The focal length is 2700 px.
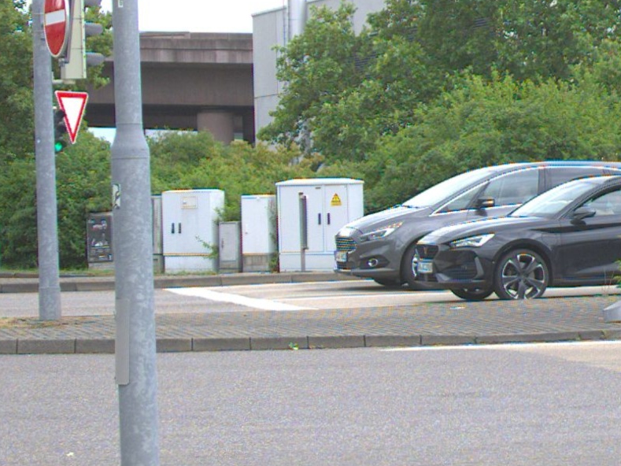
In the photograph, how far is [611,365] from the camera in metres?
21.2

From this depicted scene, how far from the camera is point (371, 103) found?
7944 centimetres

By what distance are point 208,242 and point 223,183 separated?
157cm

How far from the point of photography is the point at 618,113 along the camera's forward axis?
170ft

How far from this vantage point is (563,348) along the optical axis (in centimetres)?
2346

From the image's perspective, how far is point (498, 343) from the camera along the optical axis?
78.2 feet

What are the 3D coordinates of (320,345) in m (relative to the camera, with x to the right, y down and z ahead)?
(0.09, 0.98, 23.48)

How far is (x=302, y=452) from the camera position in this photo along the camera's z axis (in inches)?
598

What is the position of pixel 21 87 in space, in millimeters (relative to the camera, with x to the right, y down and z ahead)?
(-6069, -3035, 57295)

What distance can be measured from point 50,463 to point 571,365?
6891 mm

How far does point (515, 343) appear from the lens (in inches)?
938

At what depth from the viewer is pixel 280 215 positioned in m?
51.5

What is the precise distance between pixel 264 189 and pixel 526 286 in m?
22.5

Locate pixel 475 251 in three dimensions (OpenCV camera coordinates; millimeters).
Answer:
(1878, 213, 30627)

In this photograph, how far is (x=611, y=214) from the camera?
30580 millimetres

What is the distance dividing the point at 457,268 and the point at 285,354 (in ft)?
26.9
